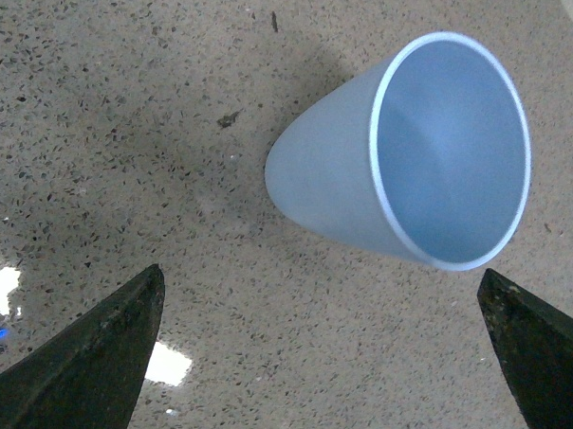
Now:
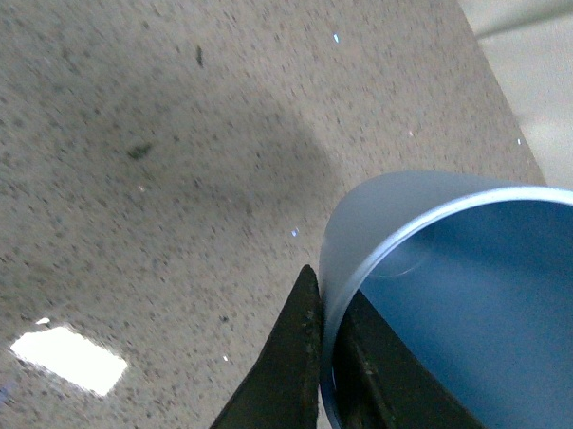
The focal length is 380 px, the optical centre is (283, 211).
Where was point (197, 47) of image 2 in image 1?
[272, 13]
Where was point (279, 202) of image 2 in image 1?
hidden
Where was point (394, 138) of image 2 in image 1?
hidden
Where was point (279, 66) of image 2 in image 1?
[350, 26]
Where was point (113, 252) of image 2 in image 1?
[213, 219]
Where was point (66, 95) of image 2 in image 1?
[159, 69]
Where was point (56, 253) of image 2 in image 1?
[163, 222]
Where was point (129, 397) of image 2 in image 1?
[239, 360]
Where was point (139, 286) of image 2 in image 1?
[239, 252]
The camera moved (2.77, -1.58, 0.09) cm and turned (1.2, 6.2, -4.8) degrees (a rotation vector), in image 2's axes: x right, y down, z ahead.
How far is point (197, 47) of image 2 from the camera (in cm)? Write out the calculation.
In image 1: (272, 13)
Lens distortion: small
Without the rotation = (272, 13) rotated by (-1.2, -6.2, 4.8) degrees = (247, 20)
Parallax in x = 247 − 197 = 50 px
Pixels from centre = 247 − 283 = -36 px
Depth = (focal length × move right − pixels from centre × move ahead) ÷ parallax = (380 × 2.77 − (-36) × 0.09) ÷ 50 = (1052.6 − (-3.24)) ÷ 50 = 1055.84 ÷ 50 = 21.1 cm
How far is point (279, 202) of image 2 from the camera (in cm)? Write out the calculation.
In image 1: hidden, so can't triangulate
Depth by eye ≈ 24.1 cm
